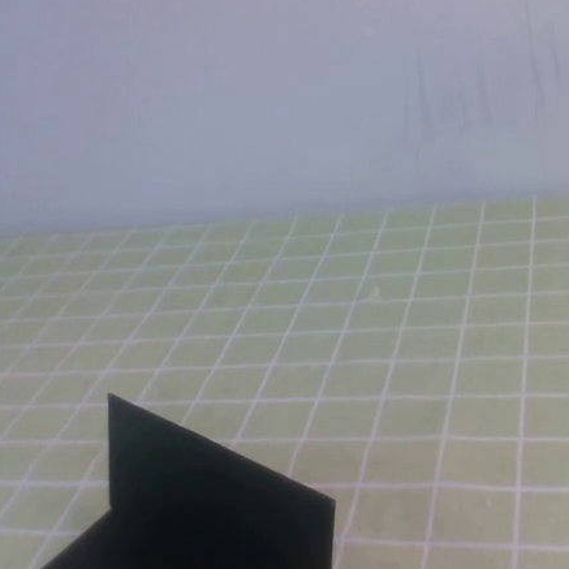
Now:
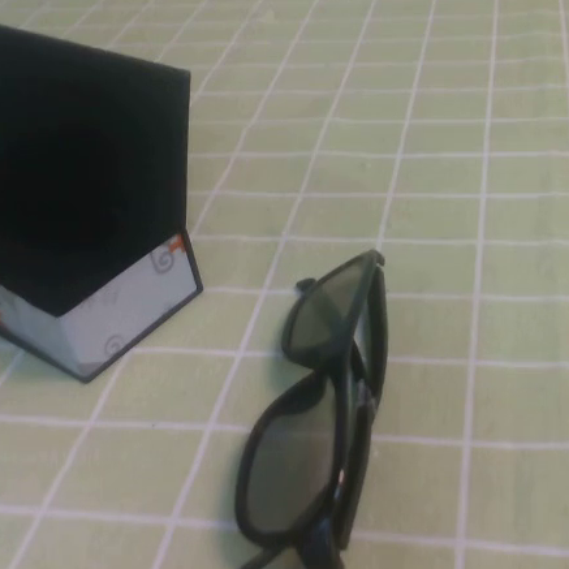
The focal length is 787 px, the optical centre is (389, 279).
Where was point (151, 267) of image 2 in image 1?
out of view
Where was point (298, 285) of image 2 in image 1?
out of view
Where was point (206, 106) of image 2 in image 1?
[325, 415]
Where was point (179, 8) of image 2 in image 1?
[291, 284]
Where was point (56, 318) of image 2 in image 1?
out of view
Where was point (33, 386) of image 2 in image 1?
out of view
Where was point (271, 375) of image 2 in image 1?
out of view
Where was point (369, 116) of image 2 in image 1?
[482, 430]
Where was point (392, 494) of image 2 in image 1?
out of view
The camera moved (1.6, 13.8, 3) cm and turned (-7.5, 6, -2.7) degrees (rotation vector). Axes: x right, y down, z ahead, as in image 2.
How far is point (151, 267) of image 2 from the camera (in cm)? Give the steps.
Same point in image 1: out of view, so can't triangulate
Depth ≈ 34.8 cm
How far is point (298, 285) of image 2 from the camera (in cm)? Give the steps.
Same point in image 1: out of view, so can't triangulate
Depth ≈ 37.8 cm
